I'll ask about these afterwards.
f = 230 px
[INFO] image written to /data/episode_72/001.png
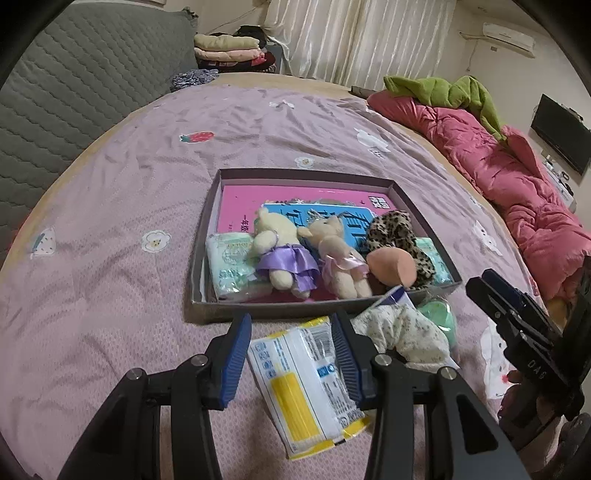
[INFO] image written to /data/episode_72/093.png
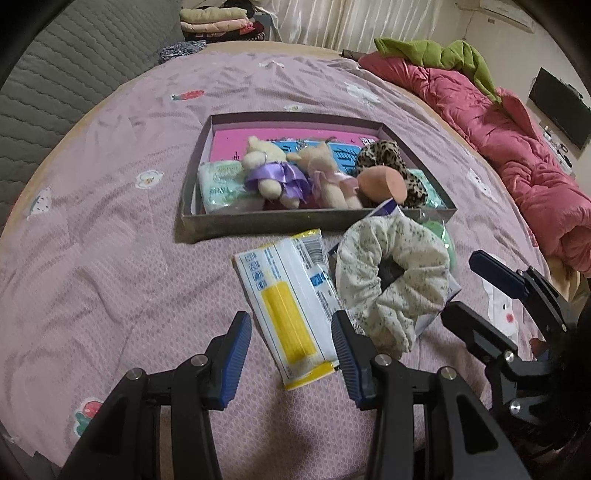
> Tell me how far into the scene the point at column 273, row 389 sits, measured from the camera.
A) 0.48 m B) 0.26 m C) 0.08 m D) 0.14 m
D
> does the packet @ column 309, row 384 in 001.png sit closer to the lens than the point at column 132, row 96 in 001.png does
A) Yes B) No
A
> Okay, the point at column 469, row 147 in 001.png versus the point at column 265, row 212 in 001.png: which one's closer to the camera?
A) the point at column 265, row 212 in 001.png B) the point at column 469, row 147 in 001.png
A
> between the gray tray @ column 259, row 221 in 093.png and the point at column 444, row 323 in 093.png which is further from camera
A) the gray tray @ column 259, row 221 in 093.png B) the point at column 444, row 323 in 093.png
A
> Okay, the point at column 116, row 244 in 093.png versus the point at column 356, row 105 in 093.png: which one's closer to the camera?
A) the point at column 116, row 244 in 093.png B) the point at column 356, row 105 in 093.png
A
